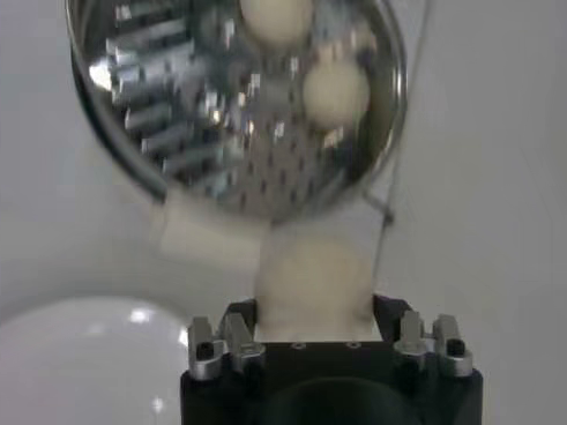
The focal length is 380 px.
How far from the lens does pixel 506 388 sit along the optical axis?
2.003 feet

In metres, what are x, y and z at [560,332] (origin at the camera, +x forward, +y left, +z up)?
(0.668, -0.506, -0.218)

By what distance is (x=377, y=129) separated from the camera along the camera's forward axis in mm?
388

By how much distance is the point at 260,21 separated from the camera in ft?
1.243

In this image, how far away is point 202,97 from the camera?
1.199 feet

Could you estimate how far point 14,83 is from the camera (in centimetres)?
43.7

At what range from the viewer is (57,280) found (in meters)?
0.430

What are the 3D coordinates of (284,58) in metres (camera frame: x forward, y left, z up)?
(0.405, -0.002, 0.162)

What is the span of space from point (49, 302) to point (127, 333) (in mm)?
89

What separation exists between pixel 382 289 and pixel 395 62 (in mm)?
318

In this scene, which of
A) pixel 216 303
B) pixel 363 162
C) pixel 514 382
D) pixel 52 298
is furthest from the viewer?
pixel 514 382

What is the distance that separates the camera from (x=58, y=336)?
415 millimetres

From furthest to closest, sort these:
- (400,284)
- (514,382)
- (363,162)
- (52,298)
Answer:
1. (514,382)
2. (400,284)
3. (52,298)
4. (363,162)

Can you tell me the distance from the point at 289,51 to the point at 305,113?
6.8cm

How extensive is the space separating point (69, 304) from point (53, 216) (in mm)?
100

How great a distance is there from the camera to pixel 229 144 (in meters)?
0.375

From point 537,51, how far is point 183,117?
2.284 feet

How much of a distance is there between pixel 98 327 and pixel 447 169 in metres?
0.536

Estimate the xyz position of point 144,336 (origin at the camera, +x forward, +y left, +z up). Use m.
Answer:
(0.446, 0.159, -0.143)

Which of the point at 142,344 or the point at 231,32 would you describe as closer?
the point at 231,32

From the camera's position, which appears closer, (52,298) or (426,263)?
(52,298)

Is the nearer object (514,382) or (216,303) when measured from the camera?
(216,303)

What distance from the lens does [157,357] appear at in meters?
0.453
